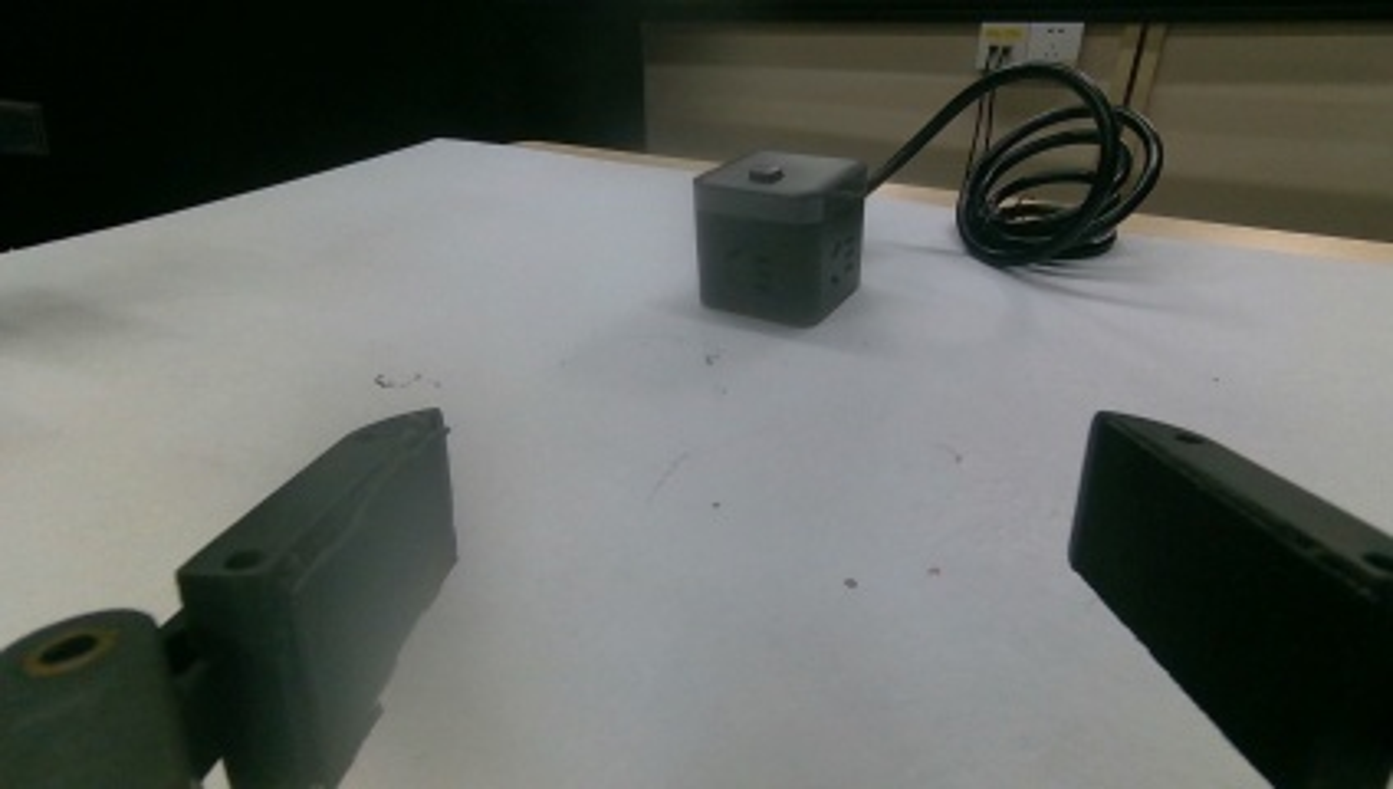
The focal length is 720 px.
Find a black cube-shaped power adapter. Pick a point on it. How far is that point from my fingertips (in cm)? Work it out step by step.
Where the fingertips would meet: at (751, 435), depth: about 11.2 cm
Black cube-shaped power adapter: at (780, 202), depth: about 27.8 cm
Forward = object depth - fingertip depth = 27.8 - 11.2 = 16.6 cm
Right of the fingertips: about 2.4 cm
Down from the fingertips: about -8.1 cm
Total distance = sqrt(forward^2 + right^2 + down^2) = sqrt(16.6^2 + 2.4^2 + (-8.1)^2) = 18.6 cm
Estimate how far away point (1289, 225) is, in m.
1.176
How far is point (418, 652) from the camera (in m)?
0.172
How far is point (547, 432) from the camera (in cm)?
24.8
